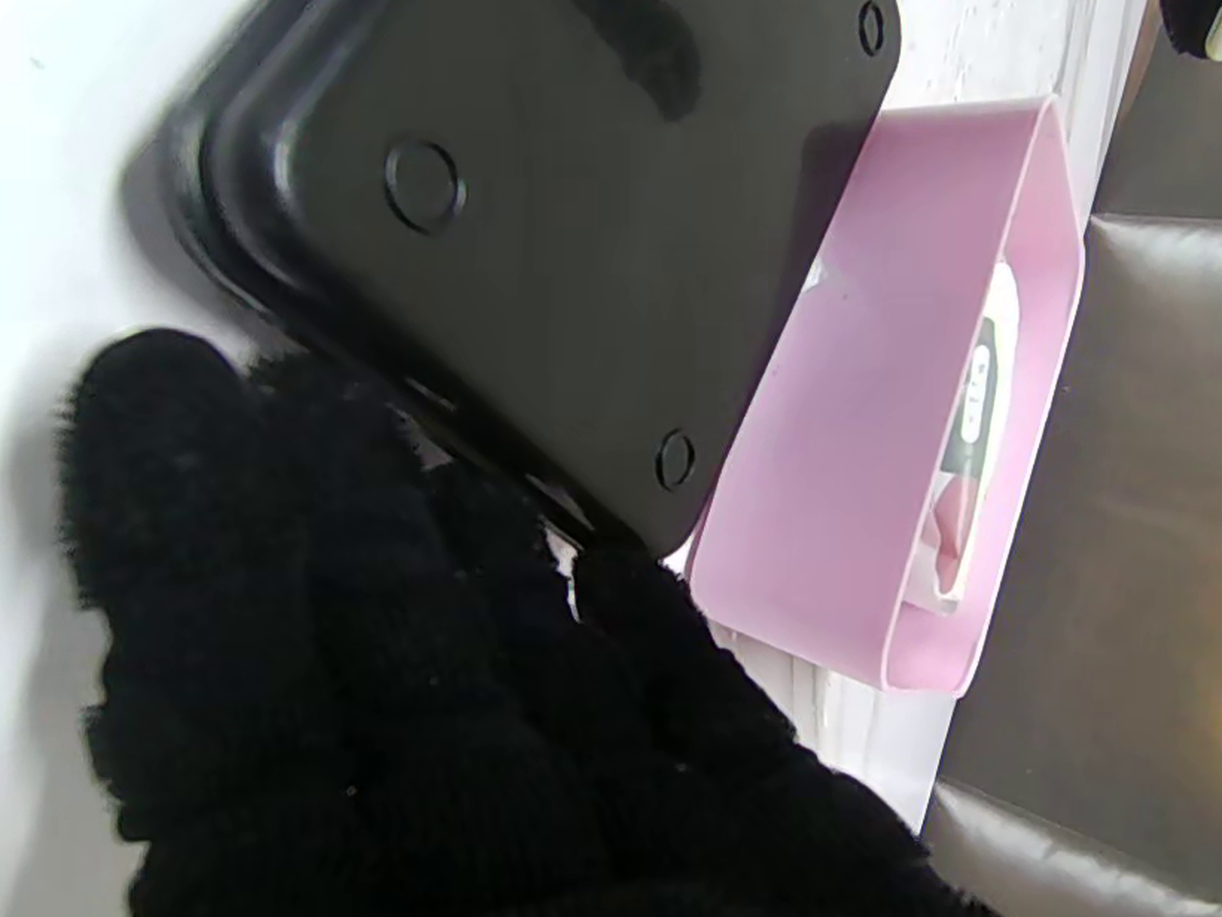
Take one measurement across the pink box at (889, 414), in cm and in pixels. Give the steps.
Physical span ~ 15.3 cm
Edges: (819, 663), (978, 106)
Span in pixels = sqrt((978 - 819)**2 + (663 - 106)**2) = 579 px
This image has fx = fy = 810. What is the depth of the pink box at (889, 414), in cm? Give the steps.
Distance from the camera = focal length * physical span / span in pixels = 810 * 15.3 / 579 = 21.4 cm
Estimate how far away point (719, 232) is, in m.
0.13
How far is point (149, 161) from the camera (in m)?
0.10
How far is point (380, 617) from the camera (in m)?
0.07
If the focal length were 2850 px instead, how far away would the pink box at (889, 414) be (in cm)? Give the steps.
Distance from the camera = focal length * physical span / span in pixels = 2850 * 15.3 / 579 = 75.3 cm
